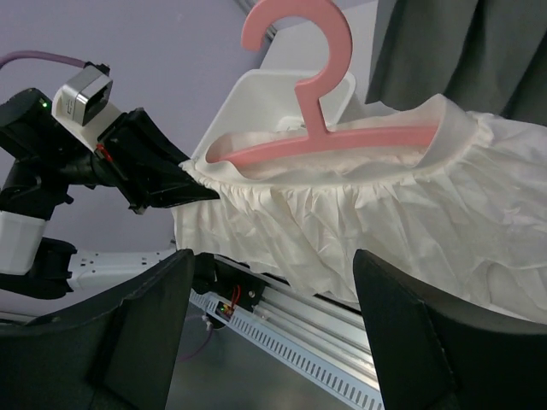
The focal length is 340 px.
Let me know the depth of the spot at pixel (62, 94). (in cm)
29.6 cm
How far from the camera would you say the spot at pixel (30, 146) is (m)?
0.352 m
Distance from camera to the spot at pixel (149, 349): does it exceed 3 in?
yes
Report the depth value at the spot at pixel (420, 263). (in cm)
34.7 cm
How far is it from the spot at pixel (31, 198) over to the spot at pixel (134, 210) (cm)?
13.9 cm
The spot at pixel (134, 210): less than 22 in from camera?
yes
